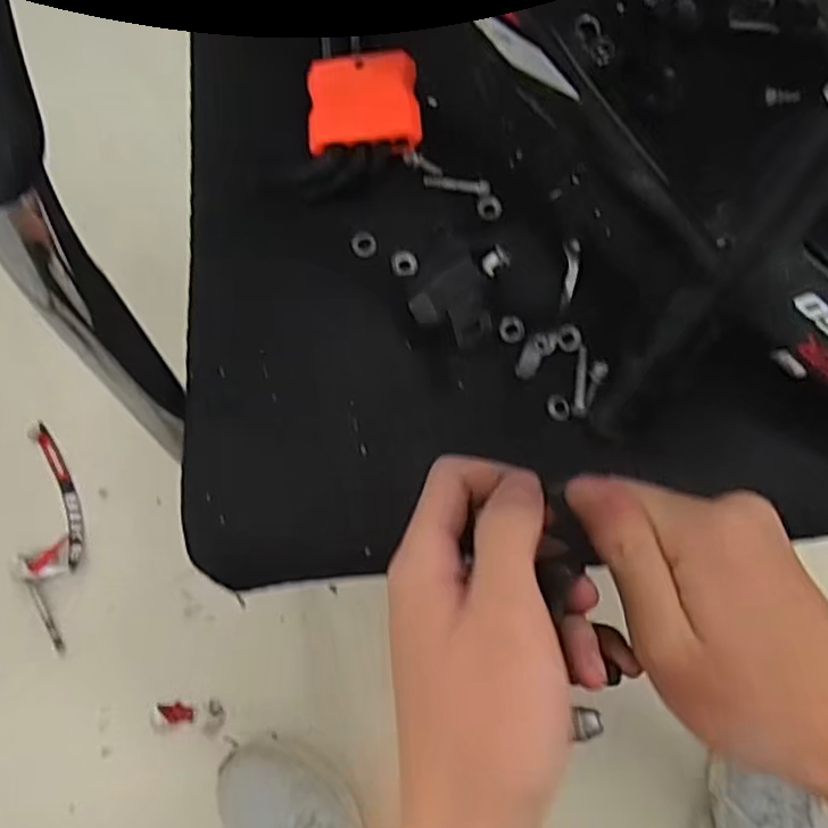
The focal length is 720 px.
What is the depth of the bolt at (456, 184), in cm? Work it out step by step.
Opposite edges: (423, 182), (490, 189)
Real size ≈ 3.4 cm
Size in the image = sqrt((490 - 423)^2 + (189 - 182)^2) = 67 px
Depth = focal length * real size / size in the image = 720 * 3.4 / 67 = 36.5 cm
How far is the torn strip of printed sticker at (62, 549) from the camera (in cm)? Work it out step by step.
Opposite edges: (37, 423), (63, 653)
Real size ≈ 24.9 cm
Size in the image = sqrt((63 - 37)^2 + (653 - 423)^2) = 231 px
Depth = focal length * real size / size in the image = 720 * 24.9 / 231 = 77.6 cm
